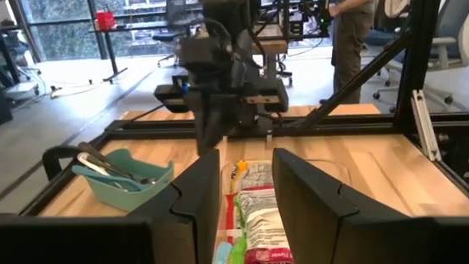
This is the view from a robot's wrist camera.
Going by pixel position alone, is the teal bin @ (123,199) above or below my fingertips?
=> below
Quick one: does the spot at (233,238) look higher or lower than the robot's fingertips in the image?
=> lower
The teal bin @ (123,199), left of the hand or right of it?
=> left
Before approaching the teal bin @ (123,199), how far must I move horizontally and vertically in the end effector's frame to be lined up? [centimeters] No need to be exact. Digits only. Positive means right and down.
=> -17, 23
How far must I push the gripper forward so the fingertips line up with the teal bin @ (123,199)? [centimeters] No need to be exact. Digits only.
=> 27
